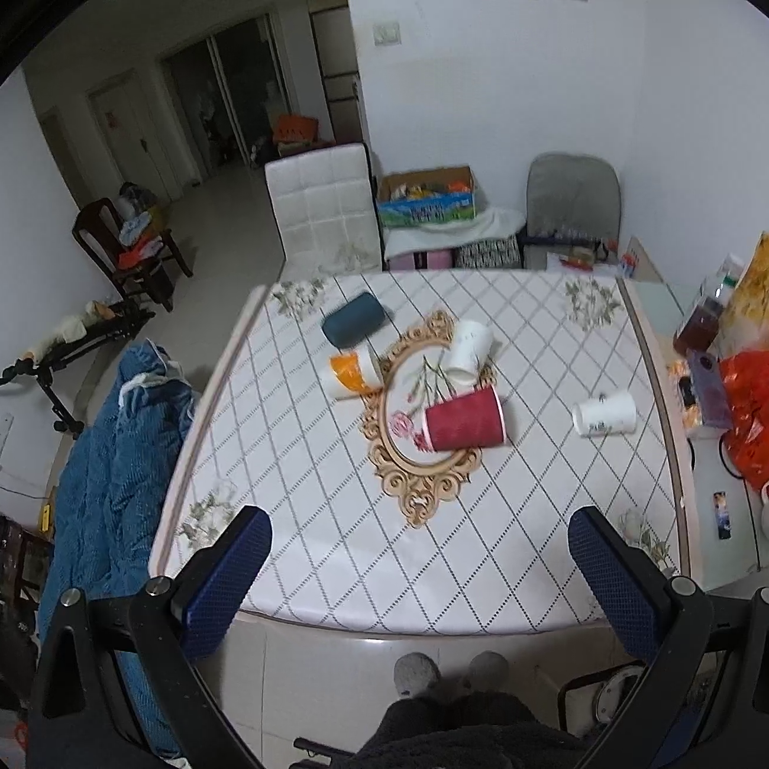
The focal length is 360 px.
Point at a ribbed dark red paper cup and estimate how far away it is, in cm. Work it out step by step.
Location: (469, 420)
Endpoints: (424, 433), (503, 413)
Apparent span = √((503 - 424)² + (433 - 413)²) = 81 px
Real span ≈ 11.0 cm
Depth = focal length × real span / apparent span = 360 × 11.0 / 81 = 48.9 cm
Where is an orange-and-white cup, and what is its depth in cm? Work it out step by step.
Location: (351, 375)
Endpoints: (323, 387), (379, 363)
Apparent span = √((379 - 323)² + (387 - 363)²) = 61 px
Real span ≈ 9.6 cm
Depth = focal length × real span / apparent span = 360 × 9.6 / 61 = 56.7 cm
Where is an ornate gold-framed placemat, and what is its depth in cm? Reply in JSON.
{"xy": [420, 476], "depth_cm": 51.8}
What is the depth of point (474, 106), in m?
0.96
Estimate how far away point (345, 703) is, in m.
0.85
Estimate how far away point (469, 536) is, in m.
0.47
